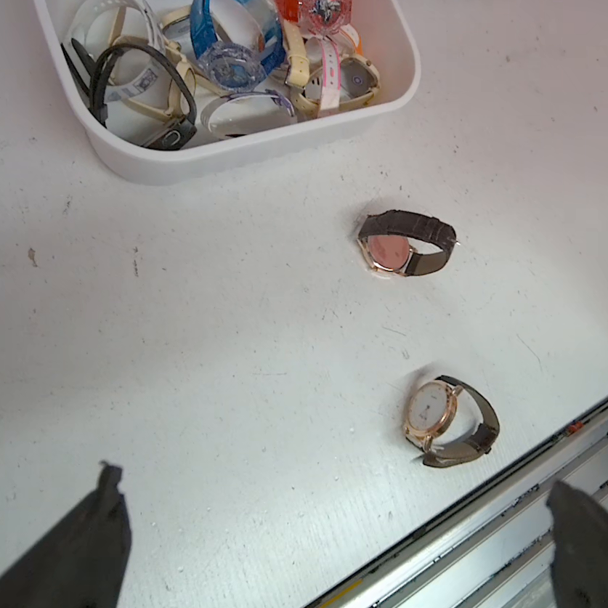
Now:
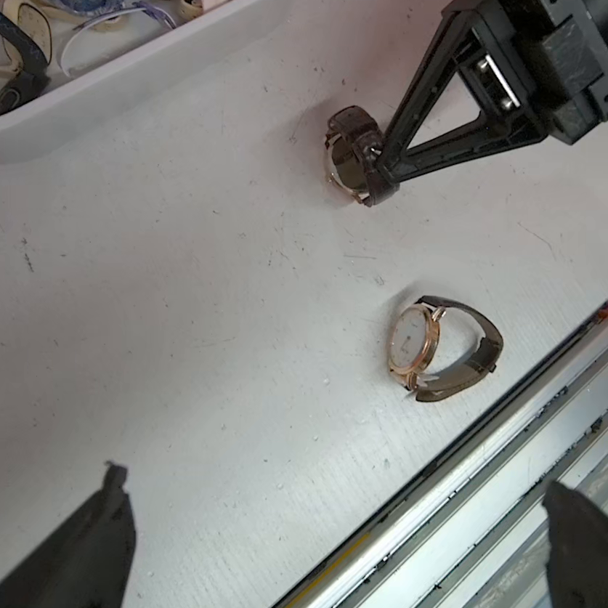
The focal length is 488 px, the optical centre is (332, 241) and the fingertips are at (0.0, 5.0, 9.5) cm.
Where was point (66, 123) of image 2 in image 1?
[201, 166]
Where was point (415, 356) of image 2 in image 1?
[433, 423]
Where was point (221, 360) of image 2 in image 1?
[272, 390]
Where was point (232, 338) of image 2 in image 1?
[284, 374]
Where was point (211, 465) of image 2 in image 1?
[248, 481]
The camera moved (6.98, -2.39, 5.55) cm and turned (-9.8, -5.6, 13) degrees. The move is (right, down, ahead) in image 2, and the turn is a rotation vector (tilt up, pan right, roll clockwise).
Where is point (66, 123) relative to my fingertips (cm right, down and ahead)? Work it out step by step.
Same point in image 1: (201, 166)
Lens distortion: small
Corrected for the turn = (201, 166) rotated by (9.8, 5.6, -13) degrees = (224, 108)
Shift in x = 224 - 66 = 158 px
Pixels from centre = 224 - 332 = -108 px
Depth = (focal length * move right - pixels from centre * move ahead) / shift = (488 * 6.98 - (-108) * 5.55) / 158 = (3406.24 - (-599.4)) / 158 = 4005.64 / 158 = 25.4 cm
Right of the camera: about -13.9 cm
Down from the camera: about -5.8 cm
Offset = (right, down, depth) - fingertips = (-13.9, -5.8, 25.4) - (0.0, 5.0, 9.5) = (-13.9, -10.8, 15.9) cm
Between the fingers? no
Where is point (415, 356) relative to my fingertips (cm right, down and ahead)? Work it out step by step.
Same point in image 1: (433, 423)
Lens distortion: small
Corrected for the turn = (433, 423) rotated by (9.8, 5.6, -13) degrees = (507, 305)
Shift in x = 507 - 415 = 92 px
Pixels from centre = 507 - 332 = 175 px
Depth = (focal length * move right - pixels from centre * move ahead) / shift = (488 * 6.98 - 175 * 5.55) / 92 = (3406.24 - 971.25) / 92 = 2434.99 / 92 = 26.5 cm
Right of the camera: about 4.5 cm
Down from the camera: about 5.8 cm
Offset = (right, down, depth) - fingertips = (4.5, 5.8, 26.5) - (0.0, 5.0, 9.5) = (4.5, 0.8, 17.0) cm
Between the fingers? no
